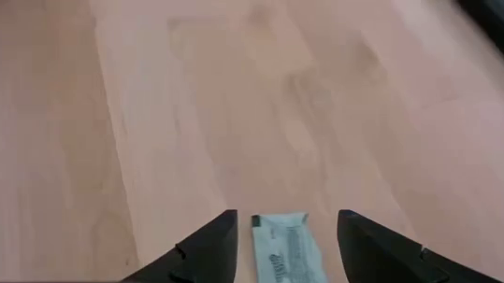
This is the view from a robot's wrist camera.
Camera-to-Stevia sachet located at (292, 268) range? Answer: 14.8 centimeters, roughly.
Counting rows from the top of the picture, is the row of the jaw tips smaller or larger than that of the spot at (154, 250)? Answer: The row number is smaller for the jaw tips.
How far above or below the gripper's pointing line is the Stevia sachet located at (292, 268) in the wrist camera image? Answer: Just 4.0 centimeters down.
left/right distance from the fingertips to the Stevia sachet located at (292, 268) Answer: 0.6 centimeters to the right, roughly.
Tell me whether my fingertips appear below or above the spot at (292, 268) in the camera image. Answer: In the camera image, the fingertips are above the spot at (292, 268).
